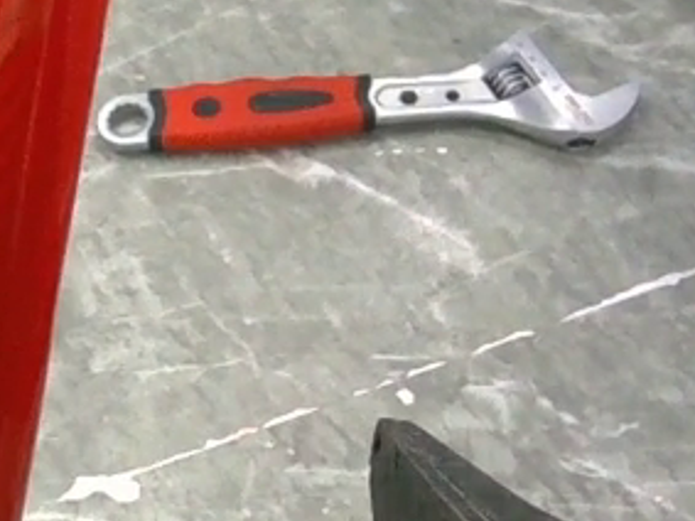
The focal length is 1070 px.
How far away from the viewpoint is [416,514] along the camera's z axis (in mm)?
123

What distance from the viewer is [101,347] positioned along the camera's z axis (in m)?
0.47

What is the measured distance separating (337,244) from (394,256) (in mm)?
26

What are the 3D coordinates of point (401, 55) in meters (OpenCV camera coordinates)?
(0.024, -0.103, 0.556)

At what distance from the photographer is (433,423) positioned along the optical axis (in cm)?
45.8

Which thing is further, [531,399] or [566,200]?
[566,200]

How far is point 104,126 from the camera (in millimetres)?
522

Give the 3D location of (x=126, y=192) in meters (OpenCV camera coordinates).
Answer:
(-0.108, -0.033, 0.512)

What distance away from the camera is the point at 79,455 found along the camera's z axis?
446mm

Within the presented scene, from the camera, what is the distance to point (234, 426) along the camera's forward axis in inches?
17.89

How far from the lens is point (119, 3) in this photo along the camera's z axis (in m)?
0.57

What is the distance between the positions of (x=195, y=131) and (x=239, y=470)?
0.17m

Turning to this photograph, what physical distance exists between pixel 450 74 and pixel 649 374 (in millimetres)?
170

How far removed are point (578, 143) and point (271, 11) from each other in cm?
17.1

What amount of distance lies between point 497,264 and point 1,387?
16.13 inches

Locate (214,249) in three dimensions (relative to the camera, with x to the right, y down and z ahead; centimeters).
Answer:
(-6.3, -0.5, 49.8)

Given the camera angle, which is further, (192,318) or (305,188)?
(305,188)

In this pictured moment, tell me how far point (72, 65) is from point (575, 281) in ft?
1.38

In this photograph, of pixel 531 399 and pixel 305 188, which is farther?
pixel 305 188

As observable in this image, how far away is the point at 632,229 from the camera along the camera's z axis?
50.8 cm

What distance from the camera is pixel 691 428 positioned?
0.46 m
